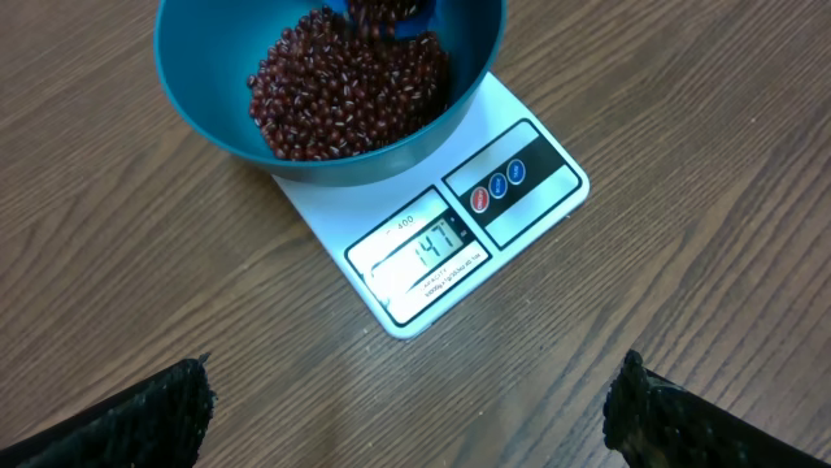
The arm's lateral step to align the jaws with the bowl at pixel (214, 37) is 11 centimeters to the left.
The approach-axis offset between the TCP and the bowl is 19 centimeters.
To line the gripper up with the bowl in its own frame, it must move 7 centimeters up.
In the pointing direction, the distance still to close between the jaws and the scale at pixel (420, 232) is 15 centimeters.
